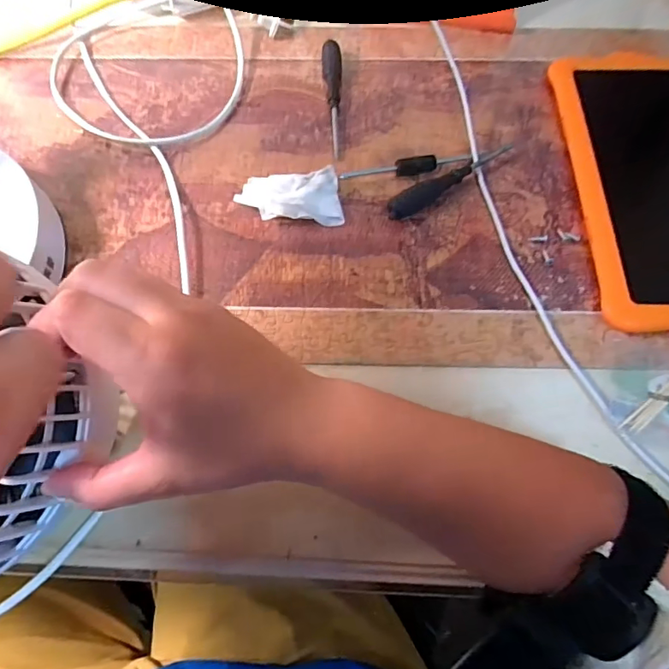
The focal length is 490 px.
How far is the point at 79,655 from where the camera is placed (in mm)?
476

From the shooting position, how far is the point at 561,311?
34.4 cm

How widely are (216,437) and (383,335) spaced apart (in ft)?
0.556

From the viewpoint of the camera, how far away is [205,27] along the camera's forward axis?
46.9 centimetres

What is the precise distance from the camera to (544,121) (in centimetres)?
41.6

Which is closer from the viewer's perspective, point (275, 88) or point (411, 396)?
point (411, 396)

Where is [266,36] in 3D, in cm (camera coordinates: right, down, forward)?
(-6.4, -28.0, 46.0)

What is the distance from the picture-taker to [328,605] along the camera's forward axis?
1.339 feet

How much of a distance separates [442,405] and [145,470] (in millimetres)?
192

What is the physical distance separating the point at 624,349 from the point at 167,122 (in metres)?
0.398

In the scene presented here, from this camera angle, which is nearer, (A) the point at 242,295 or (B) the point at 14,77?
(A) the point at 242,295

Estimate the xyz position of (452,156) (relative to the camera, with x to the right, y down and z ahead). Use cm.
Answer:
(9.6, -14.4, 39.6)

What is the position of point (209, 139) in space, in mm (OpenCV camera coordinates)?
(-105, -164, 411)

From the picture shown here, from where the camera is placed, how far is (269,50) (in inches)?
17.94

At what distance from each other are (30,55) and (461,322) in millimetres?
463

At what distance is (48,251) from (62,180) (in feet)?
0.238

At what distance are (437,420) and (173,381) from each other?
118 mm

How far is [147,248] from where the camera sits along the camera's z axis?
368mm

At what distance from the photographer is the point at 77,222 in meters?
0.376

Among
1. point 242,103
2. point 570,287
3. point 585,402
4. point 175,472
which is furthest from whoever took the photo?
point 242,103

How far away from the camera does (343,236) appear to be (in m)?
0.370

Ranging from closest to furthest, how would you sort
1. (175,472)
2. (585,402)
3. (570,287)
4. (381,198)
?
(175,472), (585,402), (570,287), (381,198)

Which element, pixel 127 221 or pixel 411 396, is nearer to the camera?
pixel 411 396
